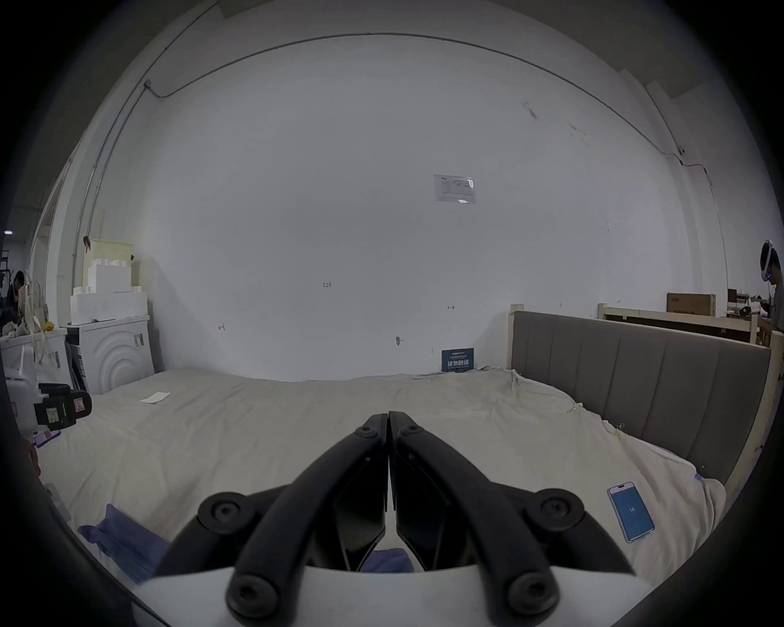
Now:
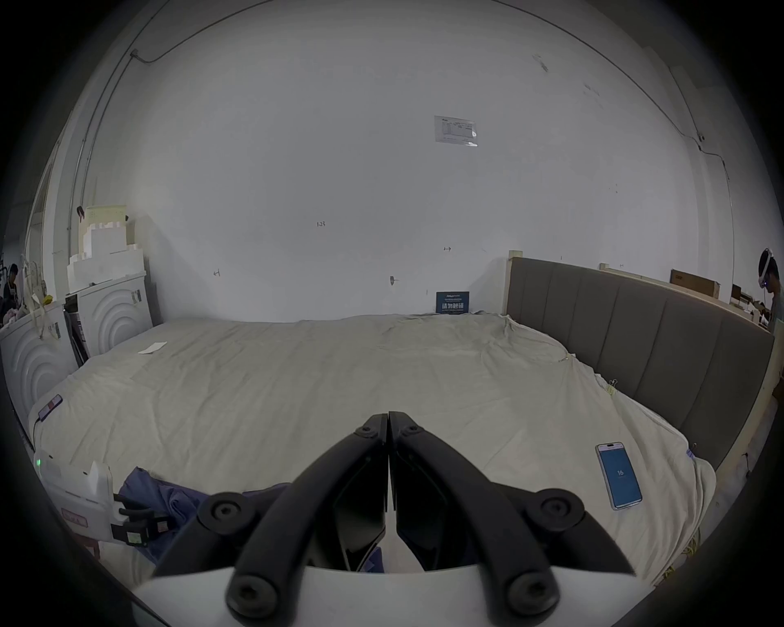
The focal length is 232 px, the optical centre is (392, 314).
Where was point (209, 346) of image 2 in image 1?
[215, 404]
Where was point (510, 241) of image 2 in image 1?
[510, 295]
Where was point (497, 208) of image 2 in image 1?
[496, 263]
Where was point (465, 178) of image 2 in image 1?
[465, 236]
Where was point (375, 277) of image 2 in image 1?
[381, 338]
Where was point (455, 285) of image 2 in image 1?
[459, 343]
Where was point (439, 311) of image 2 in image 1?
[445, 370]
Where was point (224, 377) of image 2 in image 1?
[234, 439]
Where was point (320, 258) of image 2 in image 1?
[326, 319]
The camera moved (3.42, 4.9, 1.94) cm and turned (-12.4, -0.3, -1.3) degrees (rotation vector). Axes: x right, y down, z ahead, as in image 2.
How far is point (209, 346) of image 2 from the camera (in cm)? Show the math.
Match in image 1: (215, 404)
Lens distortion: too large to triangulate
Estimated depth ≈ 72.9 cm
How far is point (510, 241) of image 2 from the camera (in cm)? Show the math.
Match in image 1: (510, 295)
Lens distortion: too large to triangulate
Estimated depth ≈ 108.0 cm
